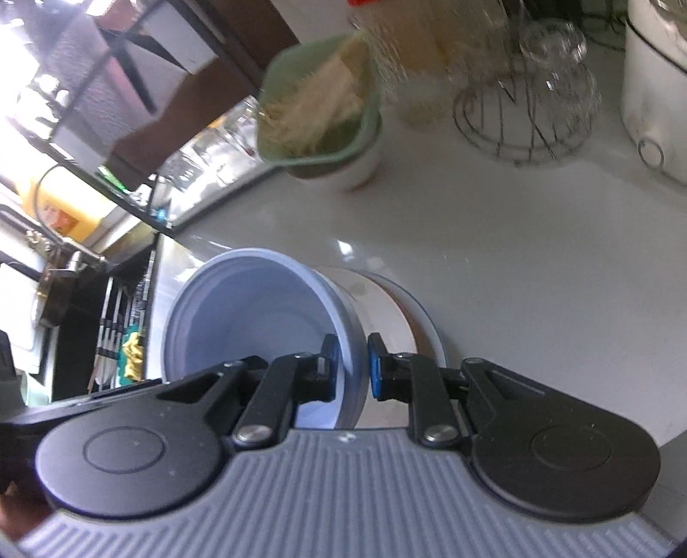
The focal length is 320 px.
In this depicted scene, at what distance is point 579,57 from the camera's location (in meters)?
0.160

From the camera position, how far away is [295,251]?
1.170ft

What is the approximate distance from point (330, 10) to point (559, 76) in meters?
0.320

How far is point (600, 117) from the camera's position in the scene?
0.827 ft

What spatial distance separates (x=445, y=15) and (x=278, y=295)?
1.095 ft

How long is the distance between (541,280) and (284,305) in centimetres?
20.4

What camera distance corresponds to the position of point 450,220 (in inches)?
11.42

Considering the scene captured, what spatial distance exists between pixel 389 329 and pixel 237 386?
0.162 m

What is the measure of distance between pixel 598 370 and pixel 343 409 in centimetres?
20.8

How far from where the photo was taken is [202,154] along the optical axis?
437 millimetres

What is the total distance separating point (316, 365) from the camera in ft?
0.326

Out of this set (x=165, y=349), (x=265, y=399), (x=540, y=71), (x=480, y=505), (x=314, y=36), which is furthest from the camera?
(x=314, y=36)

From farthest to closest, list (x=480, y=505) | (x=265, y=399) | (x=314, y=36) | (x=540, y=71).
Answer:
(x=314, y=36) > (x=540, y=71) > (x=265, y=399) > (x=480, y=505)

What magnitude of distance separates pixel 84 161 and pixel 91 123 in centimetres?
6.5

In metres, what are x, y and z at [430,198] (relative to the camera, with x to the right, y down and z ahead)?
(0.084, -0.065, 0.309)

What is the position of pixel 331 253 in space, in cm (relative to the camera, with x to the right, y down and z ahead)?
(-1.7, -1.1, 33.5)

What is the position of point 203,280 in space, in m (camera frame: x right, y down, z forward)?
(-0.077, 0.009, 0.158)

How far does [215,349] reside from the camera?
171mm

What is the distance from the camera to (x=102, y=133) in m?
0.306

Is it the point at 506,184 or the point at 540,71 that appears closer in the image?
the point at 540,71

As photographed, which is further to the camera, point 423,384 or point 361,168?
point 361,168

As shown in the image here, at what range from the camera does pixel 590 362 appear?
0.606ft
